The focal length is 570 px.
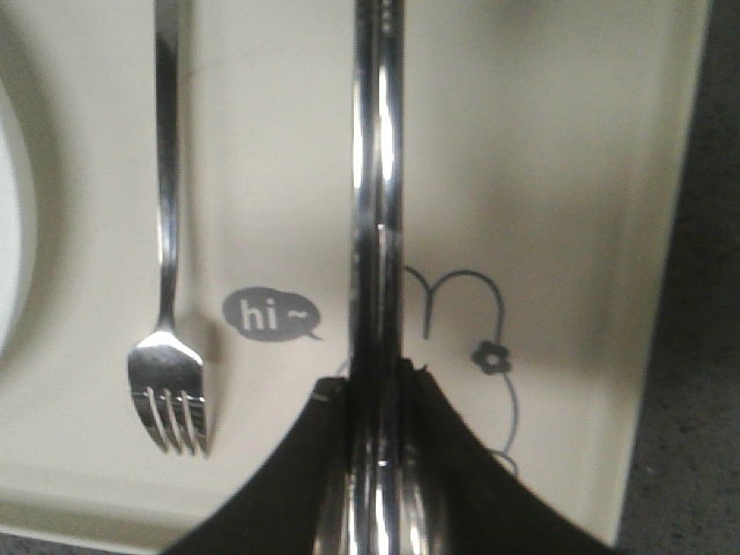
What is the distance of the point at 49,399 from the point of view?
0.199 m

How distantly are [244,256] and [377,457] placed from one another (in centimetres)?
8.9

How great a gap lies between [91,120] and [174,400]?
9.1cm

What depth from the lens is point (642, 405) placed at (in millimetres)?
181

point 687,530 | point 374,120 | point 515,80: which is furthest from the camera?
point 687,530

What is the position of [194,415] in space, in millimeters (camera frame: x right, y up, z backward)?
(-55, -49, -184)

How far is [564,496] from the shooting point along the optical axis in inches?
7.41

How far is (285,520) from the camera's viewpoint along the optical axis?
0.068 meters

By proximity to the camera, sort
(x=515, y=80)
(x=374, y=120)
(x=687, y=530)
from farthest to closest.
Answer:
(x=687, y=530) > (x=515, y=80) > (x=374, y=120)

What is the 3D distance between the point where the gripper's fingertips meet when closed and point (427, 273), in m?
0.070

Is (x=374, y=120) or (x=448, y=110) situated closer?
(x=374, y=120)

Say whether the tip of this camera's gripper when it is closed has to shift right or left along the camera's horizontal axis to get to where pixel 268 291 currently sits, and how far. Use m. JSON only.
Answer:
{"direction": "left", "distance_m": 0.035}

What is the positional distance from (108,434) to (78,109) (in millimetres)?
109

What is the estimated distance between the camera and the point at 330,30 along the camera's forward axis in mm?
166

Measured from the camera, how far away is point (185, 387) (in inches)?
6.99

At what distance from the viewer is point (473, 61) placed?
0.164 metres

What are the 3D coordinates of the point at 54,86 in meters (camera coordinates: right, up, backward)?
(-0.096, 0.055, -0.177)

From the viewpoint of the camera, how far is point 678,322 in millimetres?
175

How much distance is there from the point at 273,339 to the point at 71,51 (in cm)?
10.8

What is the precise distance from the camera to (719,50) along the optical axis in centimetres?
15.9

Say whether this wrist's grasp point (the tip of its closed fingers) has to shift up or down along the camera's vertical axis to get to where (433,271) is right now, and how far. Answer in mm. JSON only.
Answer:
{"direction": "up", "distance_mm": 30}

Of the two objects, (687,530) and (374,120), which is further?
(687,530)

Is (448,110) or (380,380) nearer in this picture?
(380,380)

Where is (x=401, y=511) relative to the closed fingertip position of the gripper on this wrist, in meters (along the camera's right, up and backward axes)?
(0.005, -0.023, -0.010)

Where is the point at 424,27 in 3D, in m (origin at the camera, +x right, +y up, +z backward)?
(0.017, 0.068, -0.164)

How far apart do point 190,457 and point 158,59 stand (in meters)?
0.131

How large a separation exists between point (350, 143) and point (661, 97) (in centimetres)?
8.8
